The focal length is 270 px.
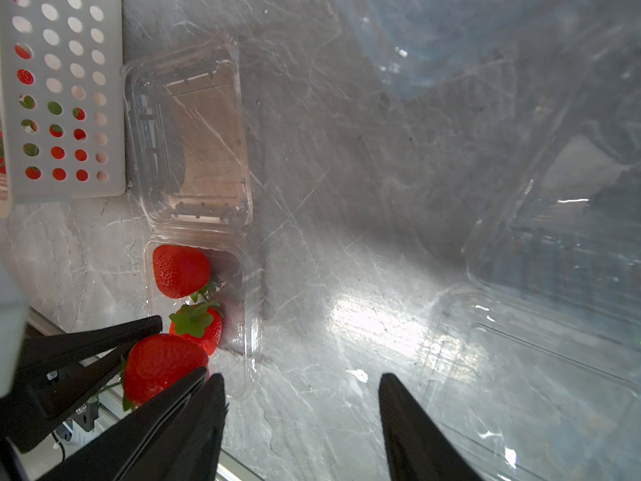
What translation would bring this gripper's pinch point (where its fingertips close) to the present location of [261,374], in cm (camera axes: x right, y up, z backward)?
(-4.1, -4.8, -11.3)

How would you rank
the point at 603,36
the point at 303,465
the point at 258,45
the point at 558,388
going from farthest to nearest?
the point at 303,465 → the point at 258,45 → the point at 558,388 → the point at 603,36

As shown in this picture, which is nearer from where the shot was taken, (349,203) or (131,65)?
(349,203)

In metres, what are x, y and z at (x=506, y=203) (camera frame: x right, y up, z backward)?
(0.090, 0.017, -0.137)

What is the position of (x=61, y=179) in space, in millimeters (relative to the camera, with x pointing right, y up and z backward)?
(-199, 44, -192)

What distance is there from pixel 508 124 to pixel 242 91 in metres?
0.158

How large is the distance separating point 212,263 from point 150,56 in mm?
167

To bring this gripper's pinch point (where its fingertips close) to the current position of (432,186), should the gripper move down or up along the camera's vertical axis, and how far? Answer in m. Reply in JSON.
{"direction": "up", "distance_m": 0.076}

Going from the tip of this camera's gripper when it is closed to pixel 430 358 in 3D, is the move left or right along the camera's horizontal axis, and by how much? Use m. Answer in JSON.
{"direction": "right", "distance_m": 0.068}

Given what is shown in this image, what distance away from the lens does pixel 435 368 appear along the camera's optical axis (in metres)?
0.160

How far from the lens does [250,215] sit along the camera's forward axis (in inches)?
7.62

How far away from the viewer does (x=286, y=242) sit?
0.185 metres

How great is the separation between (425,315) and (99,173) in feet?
0.892

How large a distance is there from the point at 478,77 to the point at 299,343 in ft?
0.582

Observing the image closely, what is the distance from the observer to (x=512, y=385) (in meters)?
0.146

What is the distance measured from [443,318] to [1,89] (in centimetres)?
30.1

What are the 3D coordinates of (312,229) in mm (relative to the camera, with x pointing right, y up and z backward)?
(-6, 7, -177)

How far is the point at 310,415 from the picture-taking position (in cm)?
19.7

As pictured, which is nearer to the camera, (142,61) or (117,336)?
(117,336)

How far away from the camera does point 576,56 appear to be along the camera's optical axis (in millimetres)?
120

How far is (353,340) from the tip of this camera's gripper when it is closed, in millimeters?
85

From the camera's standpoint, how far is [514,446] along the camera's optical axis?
0.150 metres

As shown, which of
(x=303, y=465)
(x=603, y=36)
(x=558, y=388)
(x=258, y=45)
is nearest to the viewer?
(x=603, y=36)

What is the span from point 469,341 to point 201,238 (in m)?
0.196

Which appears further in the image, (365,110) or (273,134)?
(273,134)

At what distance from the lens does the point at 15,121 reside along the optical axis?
0.164 metres

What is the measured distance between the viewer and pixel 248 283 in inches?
7.96
